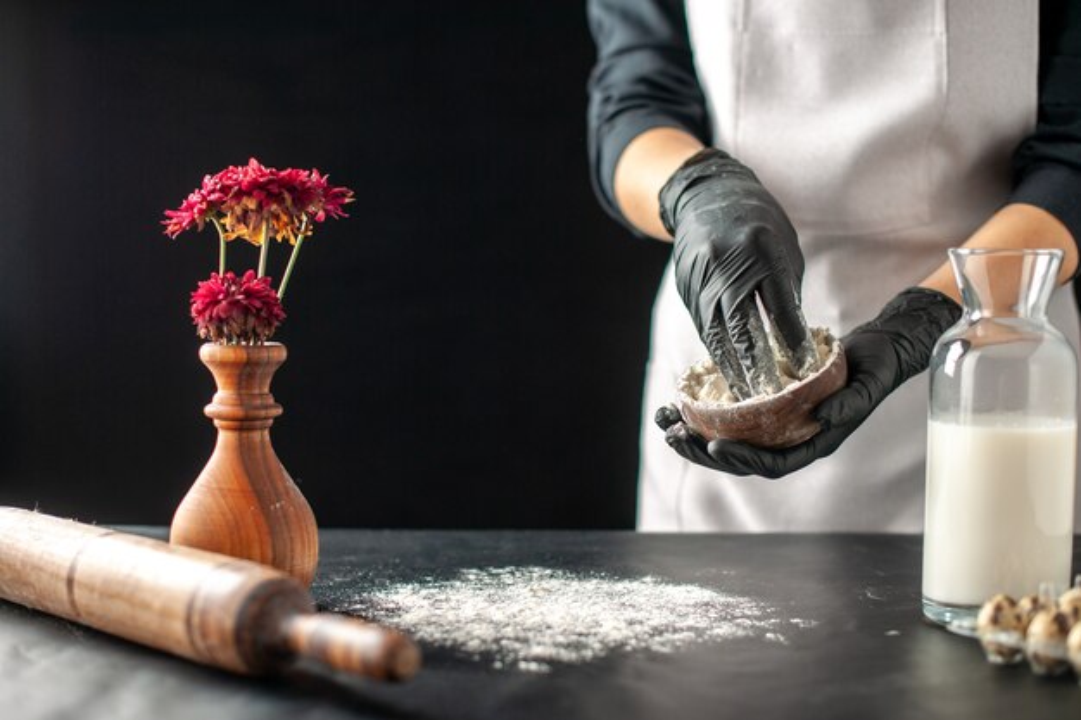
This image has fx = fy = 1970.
the white milk at (x=997, y=508)–the wooden bowl at (x=764, y=410) distance	0.18 m
Distance (the flour pile at (x=565, y=615), the wooden vase at (x=247, y=472))	0.23 m
the wooden vase longest dimension	0.15 m
the white milk at (x=997, y=508) physical width	0.10 m
